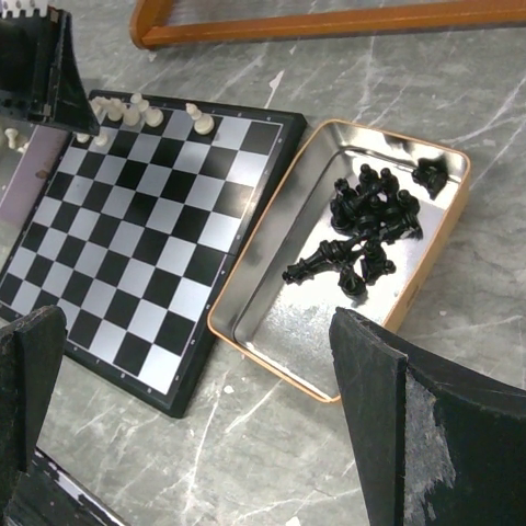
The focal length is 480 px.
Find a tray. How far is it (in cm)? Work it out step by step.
Pixel: (269, 315)
Endpoints: (274, 371), (405, 136)
Apparent span = sqrt((405 - 274)**2 + (371 - 136)**2) = 269 px
Actual span ~ 20.4 cm
Distance from the camera = focal length * actual span / apparent span = 480 * 20.4 / 269 = 36.4 cm
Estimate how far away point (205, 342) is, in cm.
39.6
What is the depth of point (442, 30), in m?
0.40
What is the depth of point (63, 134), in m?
0.56
